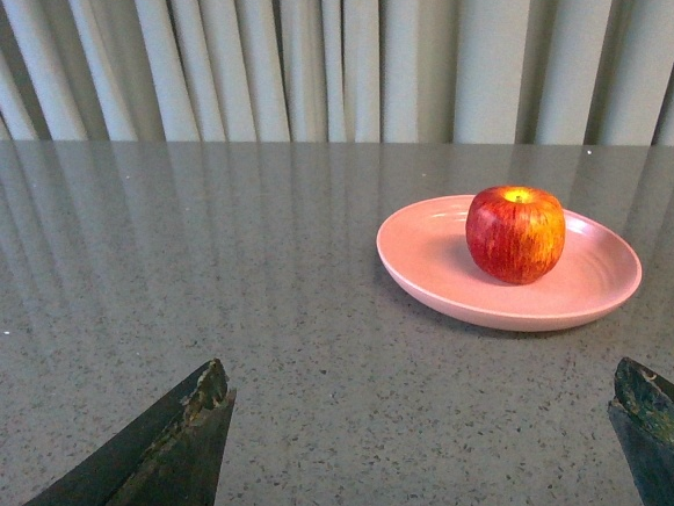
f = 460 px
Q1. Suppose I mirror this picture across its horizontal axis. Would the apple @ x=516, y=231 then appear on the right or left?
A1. right

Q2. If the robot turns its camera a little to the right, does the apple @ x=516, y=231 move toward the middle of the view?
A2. yes

